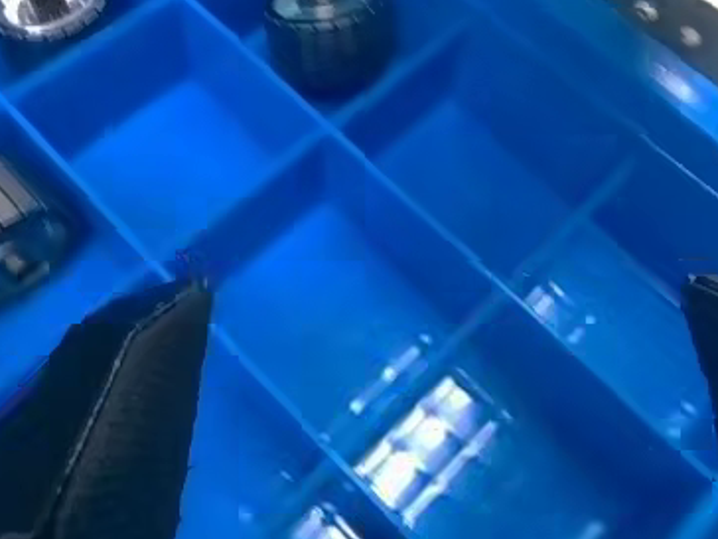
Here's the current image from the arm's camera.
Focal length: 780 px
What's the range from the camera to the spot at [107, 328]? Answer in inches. Approximately 3 inches.
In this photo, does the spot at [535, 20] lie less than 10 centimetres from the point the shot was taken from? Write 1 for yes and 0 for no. 0
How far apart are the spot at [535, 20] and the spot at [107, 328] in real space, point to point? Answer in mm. 137 millimetres
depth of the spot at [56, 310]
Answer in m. I'd estimate 0.19 metres.
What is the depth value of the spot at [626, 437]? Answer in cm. 17 centimetres.
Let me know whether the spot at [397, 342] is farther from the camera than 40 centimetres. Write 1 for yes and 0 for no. 0
